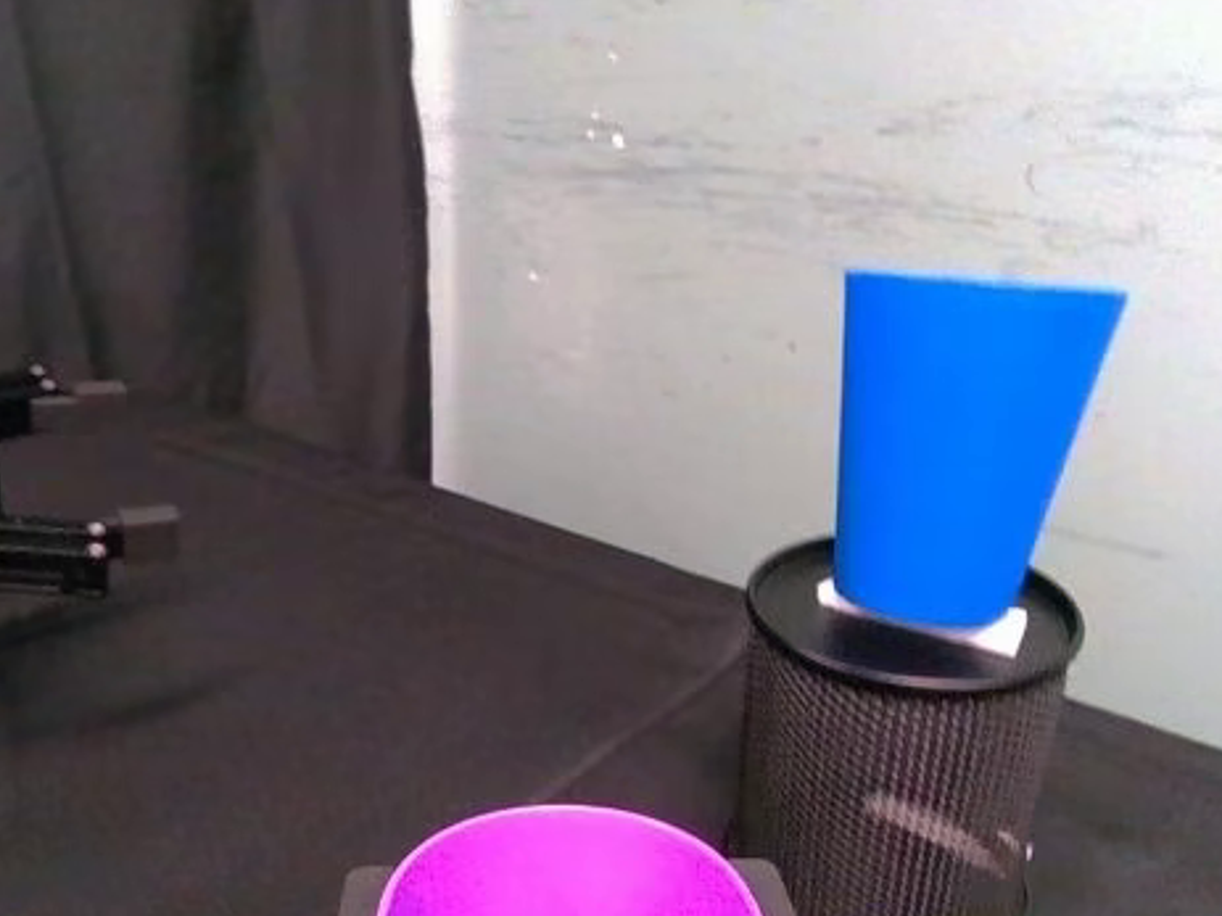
the blue cup at column 969, row 378 camera distance (mm) = 228
